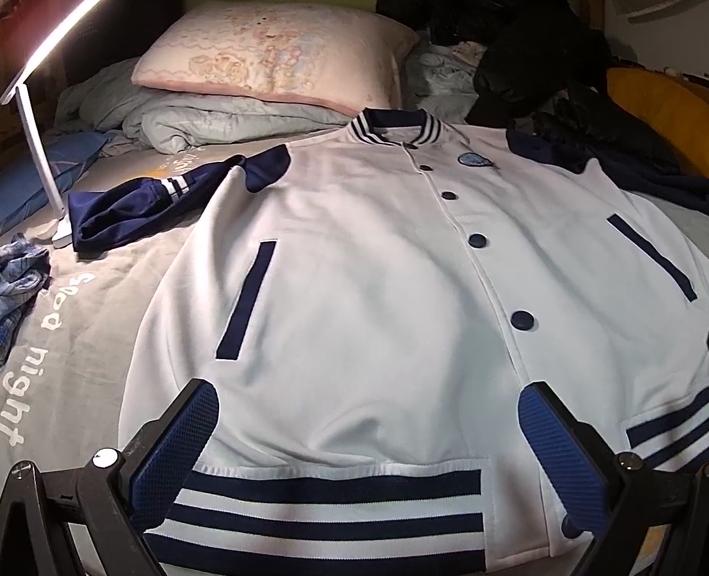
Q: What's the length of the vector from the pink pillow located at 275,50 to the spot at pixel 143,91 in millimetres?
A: Estimated: 382 millimetres.
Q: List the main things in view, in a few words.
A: Jacket, pillow, lamp, bedding, dark clothes, gripper fingers
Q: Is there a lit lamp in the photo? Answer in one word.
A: Yes
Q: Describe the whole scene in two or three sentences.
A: A white varsity-style jacket with navy sleeves and striped trim is laid out on a bed, with two gripper fingers reaching in from the bottom of the view. Behind it are a pale pink printed pillow, rumpled bedding and a pile of dark clothing. A slim white lamp shines from the left side.
